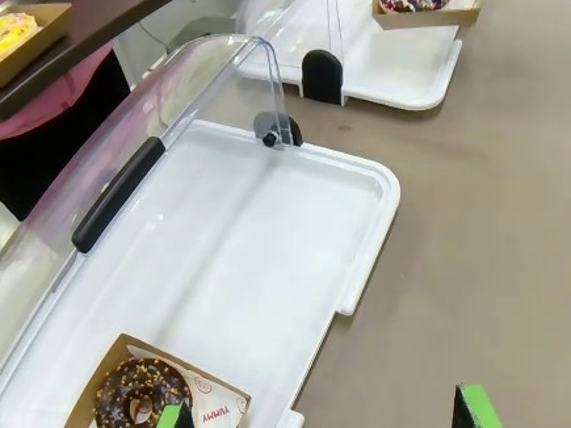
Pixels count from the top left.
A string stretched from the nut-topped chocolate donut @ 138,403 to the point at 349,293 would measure eight inches.
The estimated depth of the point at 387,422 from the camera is fifteen inches.
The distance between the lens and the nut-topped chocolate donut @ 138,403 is fifteen inches.
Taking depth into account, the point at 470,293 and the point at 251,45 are twelve inches apart.
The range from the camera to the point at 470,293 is seventeen inches.
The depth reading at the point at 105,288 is nineteen inches.
